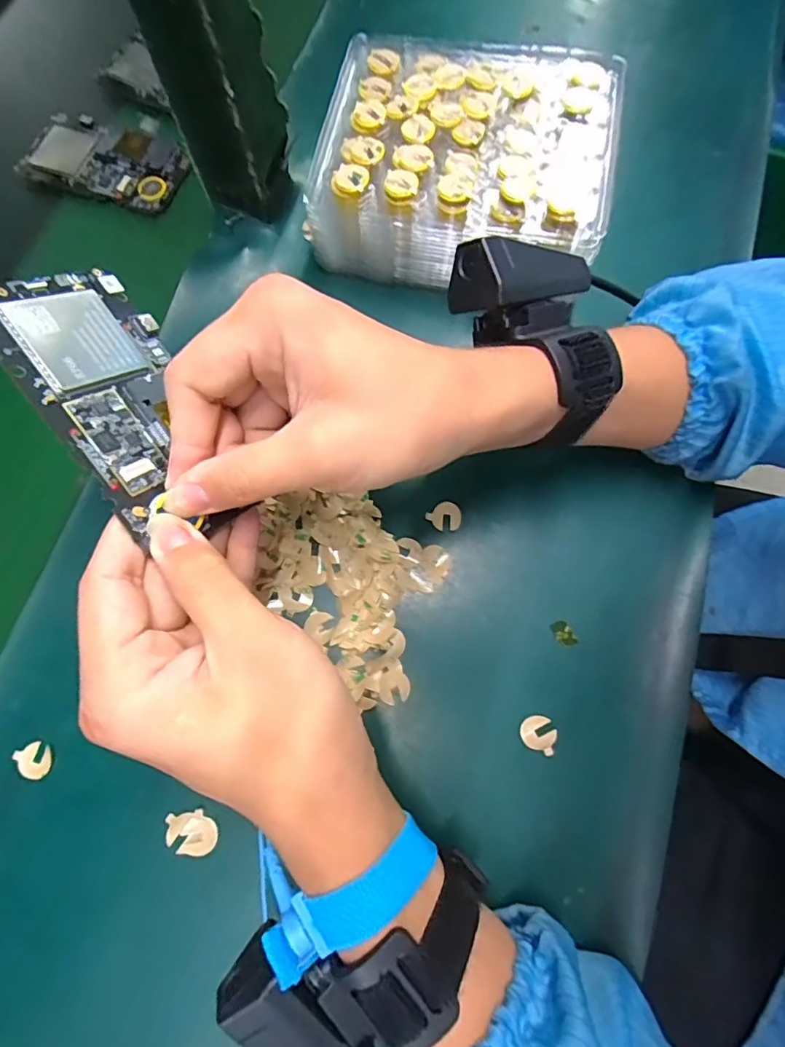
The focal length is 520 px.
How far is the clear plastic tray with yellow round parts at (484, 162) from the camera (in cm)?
33.6
